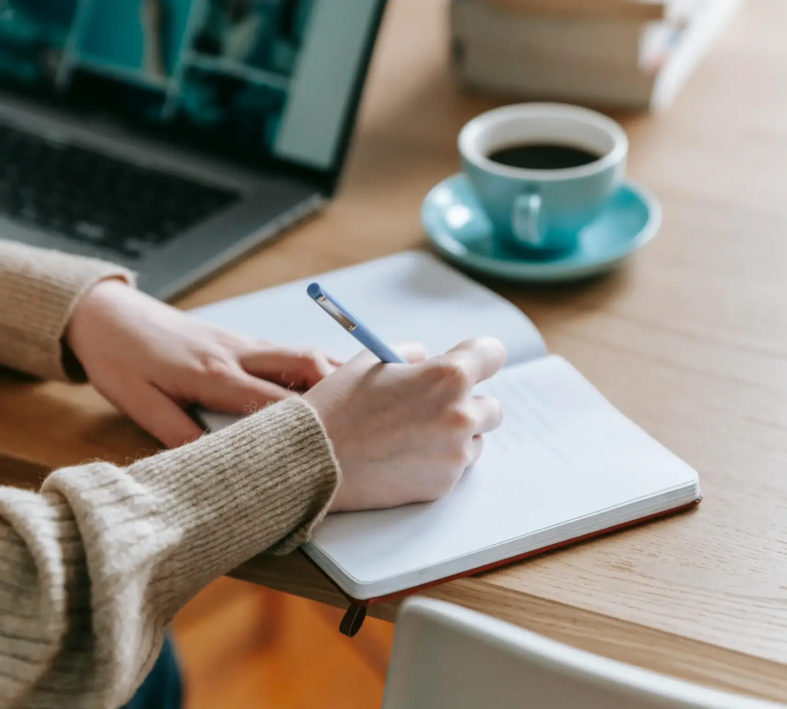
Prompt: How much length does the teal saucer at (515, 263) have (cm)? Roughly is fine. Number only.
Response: 14

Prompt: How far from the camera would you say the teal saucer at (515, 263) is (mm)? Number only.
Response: 874

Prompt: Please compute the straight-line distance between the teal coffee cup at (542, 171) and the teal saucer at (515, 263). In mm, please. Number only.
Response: 61

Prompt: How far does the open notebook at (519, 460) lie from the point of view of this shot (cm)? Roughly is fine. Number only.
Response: 72

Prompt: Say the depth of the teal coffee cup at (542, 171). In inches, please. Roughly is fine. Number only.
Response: 35

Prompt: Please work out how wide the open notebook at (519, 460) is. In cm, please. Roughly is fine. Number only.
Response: 22

